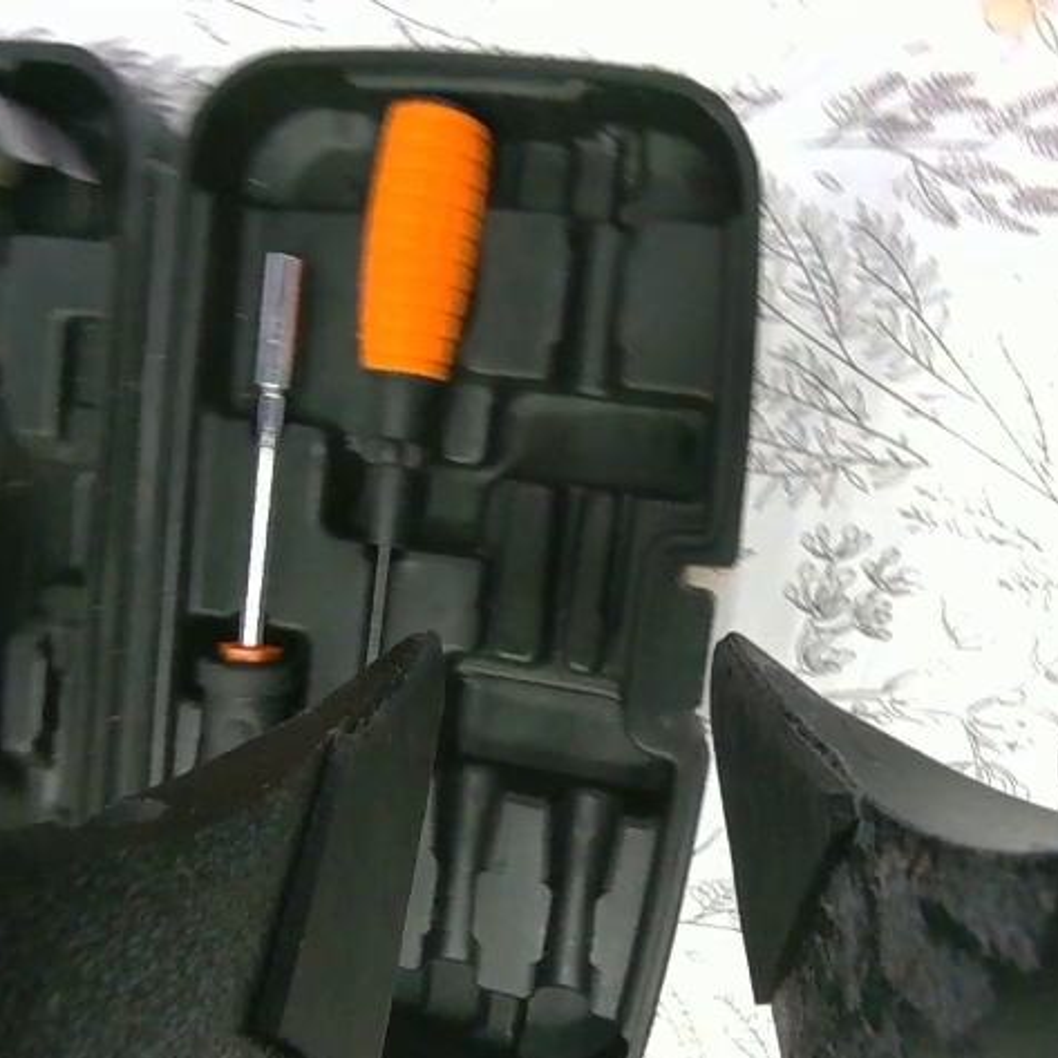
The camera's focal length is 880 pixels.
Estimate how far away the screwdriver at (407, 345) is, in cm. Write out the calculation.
Real size ≈ 12.7 cm
Endpoints: (366, 631), (442, 104)
Apparent size = √((442 - 366)² + (631 - 104)²) = 532 px
Depth = focal length × real size / apparent size = 880 × 12.7 / 532 = 21.0 cm
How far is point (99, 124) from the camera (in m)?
0.237
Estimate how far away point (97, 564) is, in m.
0.231
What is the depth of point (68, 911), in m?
0.047
